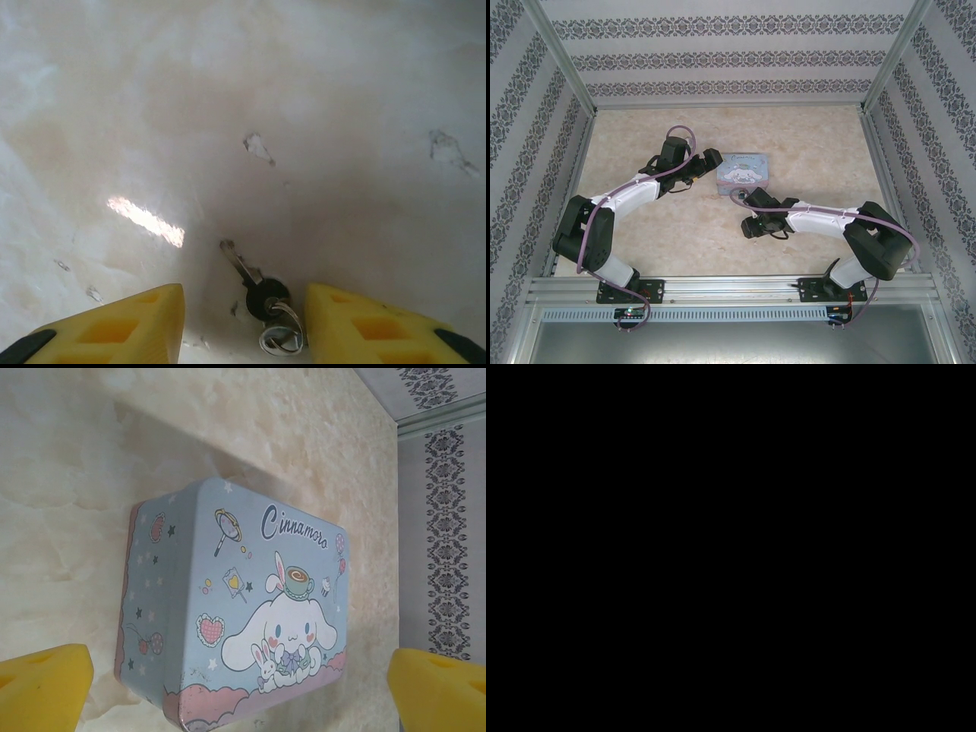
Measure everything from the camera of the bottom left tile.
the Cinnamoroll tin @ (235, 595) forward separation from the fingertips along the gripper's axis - 66 mm
